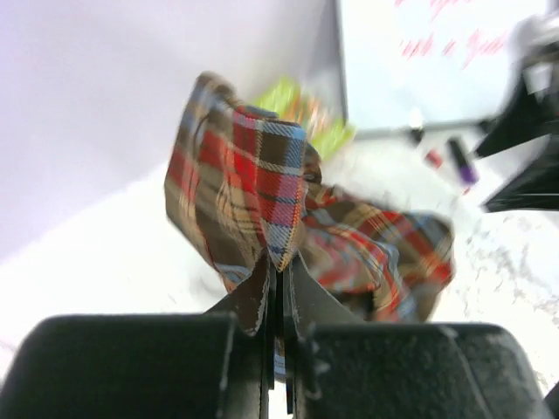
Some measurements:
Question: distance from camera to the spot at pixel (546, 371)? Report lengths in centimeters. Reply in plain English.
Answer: The camera sees the spot at pixel (546, 371) at a depth of 51.5 cm.

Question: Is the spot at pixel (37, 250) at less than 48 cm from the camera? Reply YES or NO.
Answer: NO

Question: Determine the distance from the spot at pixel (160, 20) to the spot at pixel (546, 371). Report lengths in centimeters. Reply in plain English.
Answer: Measured in 3D, the distance from the spot at pixel (160, 20) to the spot at pixel (546, 371) is 76.2 cm.

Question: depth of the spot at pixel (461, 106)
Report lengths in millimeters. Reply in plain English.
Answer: The spot at pixel (461, 106) appears at a camera distance of 678 mm.

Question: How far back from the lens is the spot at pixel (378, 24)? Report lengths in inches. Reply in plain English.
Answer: Along the camera's viewing axis, the spot at pixel (378, 24) is 24.8 in out.

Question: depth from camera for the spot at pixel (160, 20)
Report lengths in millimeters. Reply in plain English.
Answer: The range from the camera to the spot at pixel (160, 20) is 463 mm.

